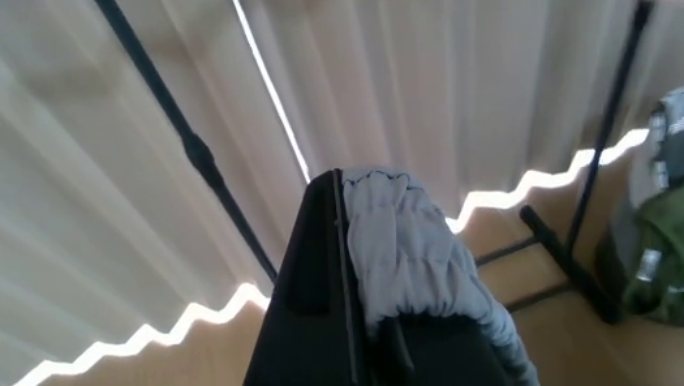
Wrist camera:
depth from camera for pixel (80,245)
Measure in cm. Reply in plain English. 101.3 cm from the camera.
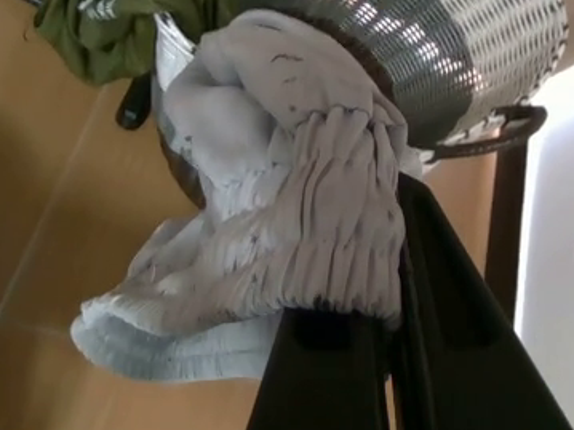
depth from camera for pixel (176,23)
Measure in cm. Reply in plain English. 42.0 cm from the camera.
